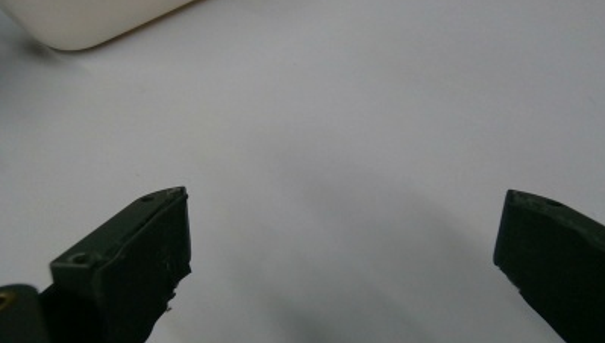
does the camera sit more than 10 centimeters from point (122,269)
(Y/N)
N
